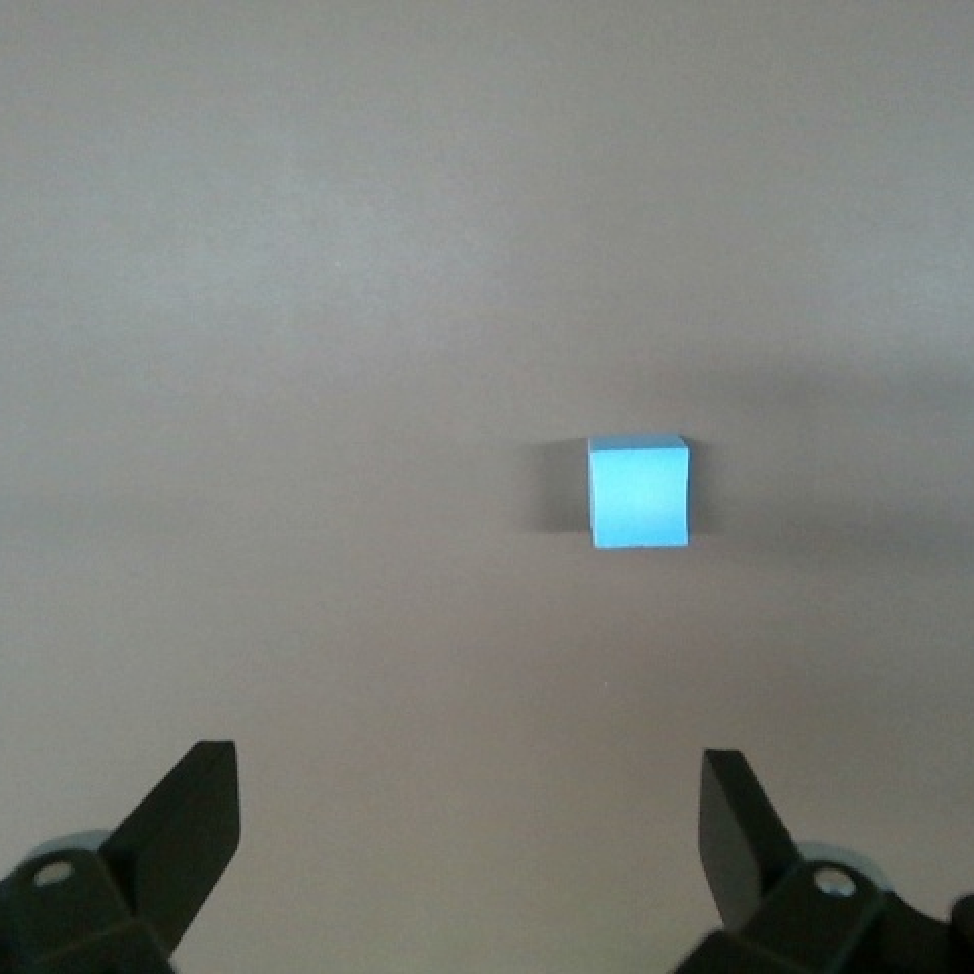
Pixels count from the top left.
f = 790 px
Centering the claw on the small light sky-blue matte cube means moving it 82 millimetres to the right and 49 millimetres up.
Depth-wise, along the approach, the small light sky-blue matte cube lies in front of the fingers by 324 millimetres.
